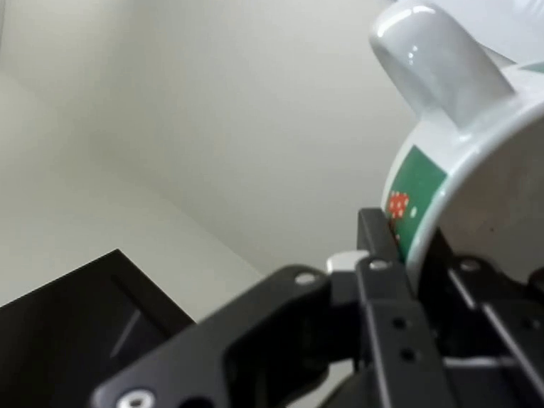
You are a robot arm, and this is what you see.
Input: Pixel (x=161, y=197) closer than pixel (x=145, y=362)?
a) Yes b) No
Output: b)
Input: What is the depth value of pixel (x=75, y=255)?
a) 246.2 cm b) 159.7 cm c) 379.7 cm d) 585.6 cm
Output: b)
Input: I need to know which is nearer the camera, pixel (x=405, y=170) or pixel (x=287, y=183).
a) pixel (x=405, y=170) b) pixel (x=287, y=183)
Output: a)
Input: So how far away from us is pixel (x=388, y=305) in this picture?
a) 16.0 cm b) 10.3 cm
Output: b)
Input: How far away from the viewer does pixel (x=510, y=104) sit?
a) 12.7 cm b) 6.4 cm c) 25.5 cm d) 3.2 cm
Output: a)
